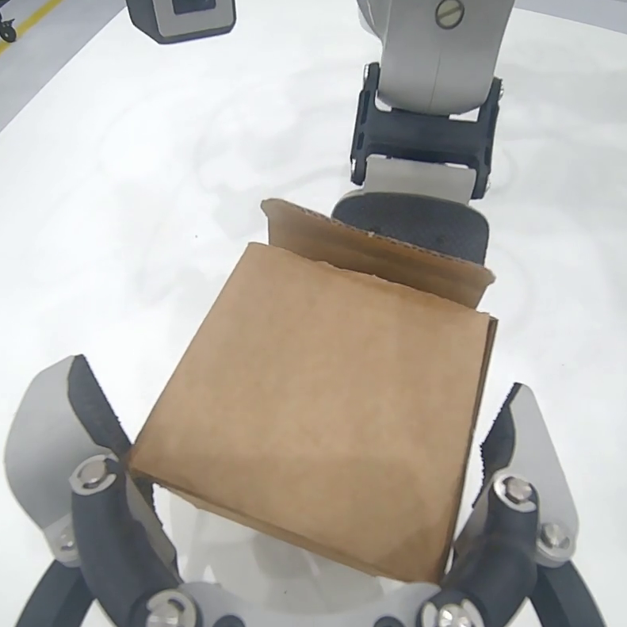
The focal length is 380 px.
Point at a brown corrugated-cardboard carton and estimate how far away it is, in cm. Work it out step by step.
Pixel: (320, 409)
Edges: (278, 537), (378, 236)
Apparent span = sqrt((378 - 278)^2 + (537 - 236)^2) = 317 px
Physical span ≈ 8.7 cm
Depth = focal length * physical span / apparent span = 380 * 8.7 / 317 = 10.4 cm
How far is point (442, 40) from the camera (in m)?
0.112
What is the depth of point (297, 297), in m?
0.116
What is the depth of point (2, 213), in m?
0.241
